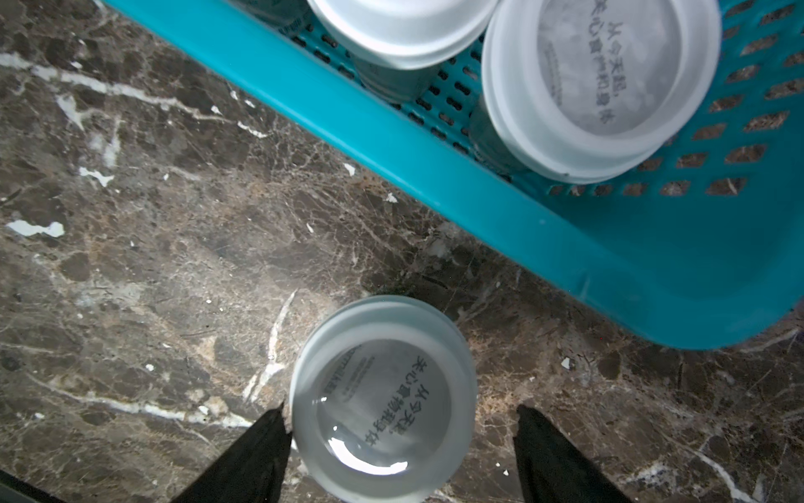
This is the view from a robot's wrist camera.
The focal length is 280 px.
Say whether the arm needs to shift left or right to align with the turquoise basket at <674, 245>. Right for the turquoise basket at <674, 245>.
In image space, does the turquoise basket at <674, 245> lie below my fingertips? No.
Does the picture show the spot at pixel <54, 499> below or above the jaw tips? In the picture, the spot at pixel <54, 499> is below the jaw tips.
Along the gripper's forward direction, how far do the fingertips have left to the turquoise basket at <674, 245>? 17 millimetres in the pointing direction.
